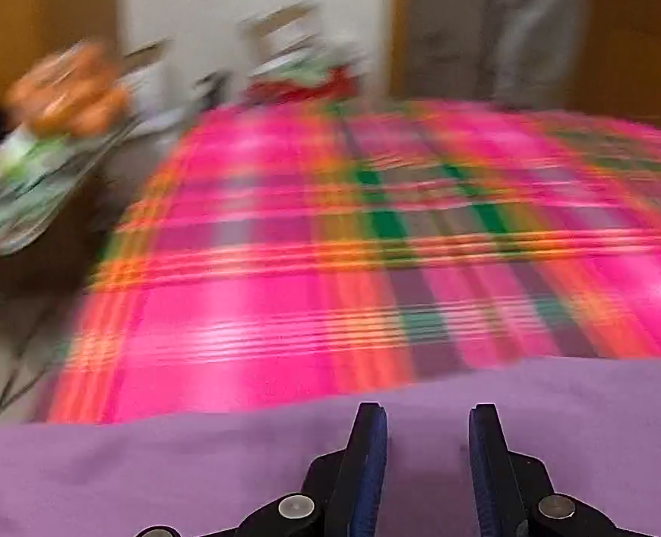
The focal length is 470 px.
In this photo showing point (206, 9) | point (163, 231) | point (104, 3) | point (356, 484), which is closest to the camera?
point (356, 484)

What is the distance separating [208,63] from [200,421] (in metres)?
1.587

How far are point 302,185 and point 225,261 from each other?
0.110 meters

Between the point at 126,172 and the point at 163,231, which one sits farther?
the point at 126,172

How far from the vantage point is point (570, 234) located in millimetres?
307

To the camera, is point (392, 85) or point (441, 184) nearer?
point (441, 184)

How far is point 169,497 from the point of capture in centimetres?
14.8

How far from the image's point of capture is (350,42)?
4.735ft

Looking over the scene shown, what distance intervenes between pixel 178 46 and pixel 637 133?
1469 millimetres

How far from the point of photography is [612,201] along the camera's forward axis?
13.85 inches

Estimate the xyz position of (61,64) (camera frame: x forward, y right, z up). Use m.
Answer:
(0.839, -0.615, 0.443)

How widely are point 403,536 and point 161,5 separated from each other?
171.5cm

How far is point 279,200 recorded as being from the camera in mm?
351

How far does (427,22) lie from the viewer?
5.289 ft

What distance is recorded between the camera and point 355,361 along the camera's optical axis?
21.8 cm

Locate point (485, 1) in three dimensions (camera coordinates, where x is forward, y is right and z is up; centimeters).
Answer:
(155.6, 55.1, 106.3)

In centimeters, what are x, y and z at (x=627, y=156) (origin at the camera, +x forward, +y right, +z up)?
(45.3, 33.6, 13.8)

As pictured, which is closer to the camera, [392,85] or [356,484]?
[356,484]

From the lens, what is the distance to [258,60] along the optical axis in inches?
54.64

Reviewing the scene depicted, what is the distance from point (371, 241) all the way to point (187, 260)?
119 mm

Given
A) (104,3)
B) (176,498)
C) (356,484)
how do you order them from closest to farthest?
(356,484), (176,498), (104,3)

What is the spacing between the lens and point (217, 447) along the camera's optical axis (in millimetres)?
163

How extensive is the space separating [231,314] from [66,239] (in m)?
1.193
